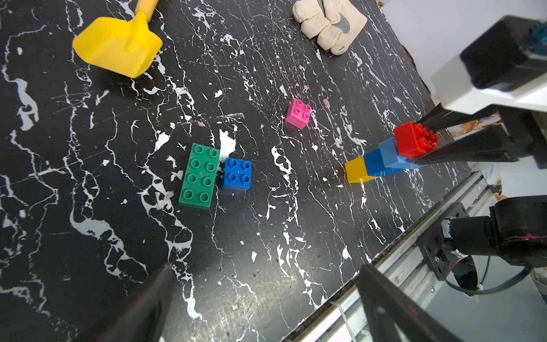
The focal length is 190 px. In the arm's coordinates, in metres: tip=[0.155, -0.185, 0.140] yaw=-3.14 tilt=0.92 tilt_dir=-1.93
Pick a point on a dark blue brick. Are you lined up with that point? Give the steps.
Dark blue brick: pixel (236, 174)
Where the gripper would land if it went straight down: (216, 260)
Error right in the picture ~ 0.011 m
Error up in the picture ~ 0.086 m
Picture right, in the arm's axes = (cos(yaw), sin(yaw)) = (cos(-3.14), sin(-3.14)) = (-1.000, -0.002)
Picture up, in the arm's axes = (-sin(yaw), cos(yaw)) = (0.002, -1.000)
Move = error right * picture right + error up * picture up = 0.011 * (-1.000, -0.002) + 0.086 * (0.002, -1.000) = (-0.011, -0.086) m
Target = tip + move = (0.155, -0.185) + (-0.011, -0.086) = (0.144, -0.271) m
Distance to move = sqrt((-0.011)**2 + (-0.086)**2) = 0.087 m
Lined up (within 0.02 m)? 0.087 >= 0.02, so no
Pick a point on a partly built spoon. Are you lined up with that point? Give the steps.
Partly built spoon: pixel (376, 164)
Where the gripper would land if it went straight down: (216, 260)
Error right in the picture ~ 0.194 m
Error up in the picture ~ 0.112 m
Picture right, in the arm's axes = (cos(yaw), sin(yaw)) = (cos(-3.14), sin(-3.14)) = (-1.000, -0.002)
Picture up, in the arm's axes = (-sin(yaw), cos(yaw)) = (0.002, -1.000)
Move = error right * picture right + error up * picture up = 0.194 * (-1.000, -0.002) + 0.112 * (0.002, -1.000) = (-0.194, -0.112) m
Target = tip + move = (0.155, -0.185) + (-0.194, -0.112) = (-0.039, -0.297) m
Distance to move = sqrt((-0.194)**2 + (-0.112)**2) = 0.224 m
Lined up (within 0.02 m)? 0.224 >= 0.02, so no
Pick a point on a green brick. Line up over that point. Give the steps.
Green brick: pixel (199, 176)
Where the gripper would land if it went straight down: (216, 260)
Error right in the picture ~ -0.029 m
Error up in the picture ~ 0.079 m
Picture right, in the arm's axes = (cos(yaw), sin(yaw)) = (cos(-3.14), sin(-3.14)) = (-1.000, -0.002)
Picture up, in the arm's axes = (-sin(yaw), cos(yaw)) = (0.002, -1.000)
Move = error right * picture right + error up * picture up = -0.029 * (-1.000, -0.002) + 0.079 * (0.002, -1.000) = (0.029, -0.079) m
Target = tip + move = (0.155, -0.185) + (0.029, -0.079) = (0.184, -0.264) m
Distance to move = sqrt(0.029**2 + (-0.079)**2) = 0.084 m
Lined up already (within 0.02 m)? 0.084 >= 0.02, so no
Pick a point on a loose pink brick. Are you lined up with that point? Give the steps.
Loose pink brick: pixel (298, 114)
Where the gripper would land if it went straight down: (216, 260)
Error right in the picture ~ 0.099 m
Error up in the picture ~ 0.187 m
Picture right, in the arm's axes = (cos(yaw), sin(yaw)) = (cos(-3.14), sin(-3.14)) = (-1.000, -0.002)
Picture up, in the arm's axes = (-sin(yaw), cos(yaw)) = (0.002, -1.000)
Move = error right * picture right + error up * picture up = 0.099 * (-1.000, -0.002) + 0.187 * (0.002, -1.000) = (-0.099, -0.187) m
Target = tip + move = (0.155, -0.185) + (-0.099, -0.187) = (0.056, -0.372) m
Distance to move = sqrt((-0.099)**2 + (-0.187)**2) = 0.212 m
Lined up (within 0.02 m)? 0.212 >= 0.02, so no
